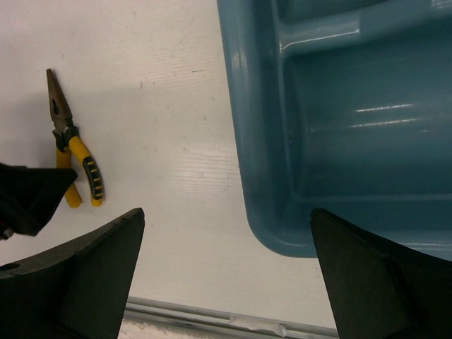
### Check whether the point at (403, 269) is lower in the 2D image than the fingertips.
Yes.

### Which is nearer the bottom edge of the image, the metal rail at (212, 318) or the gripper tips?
The metal rail at (212, 318) is nearer the bottom of the image than the gripper tips.

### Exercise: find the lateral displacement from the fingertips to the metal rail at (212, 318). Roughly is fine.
Just about 2 cm left.

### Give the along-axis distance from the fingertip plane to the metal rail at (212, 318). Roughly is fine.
Roughly 1 cm.

